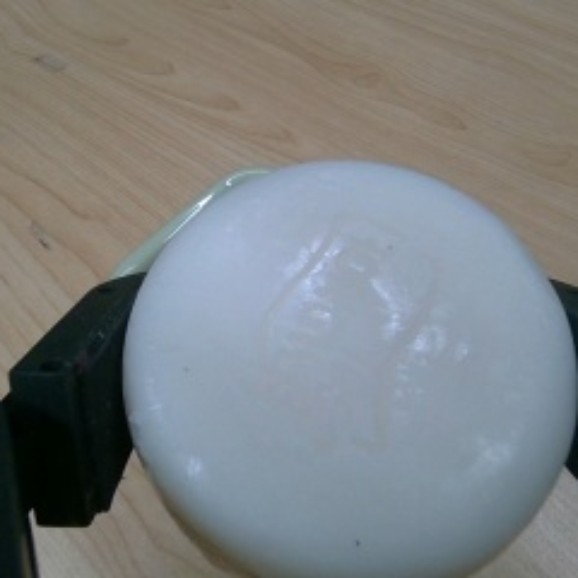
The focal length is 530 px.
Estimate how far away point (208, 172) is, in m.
0.243
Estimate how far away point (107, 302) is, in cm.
8.4
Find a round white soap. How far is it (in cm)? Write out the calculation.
Location: (350, 364)
Edge pixels: (124, 369), (574, 369)
Size in the image = 574 − 124 = 450 px
Real size ≈ 6.1 cm
Distance from the camera = focal length × real size ÷ size in the image = 530 × 6.1 ÷ 450 = 7.2 cm
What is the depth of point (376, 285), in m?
0.070
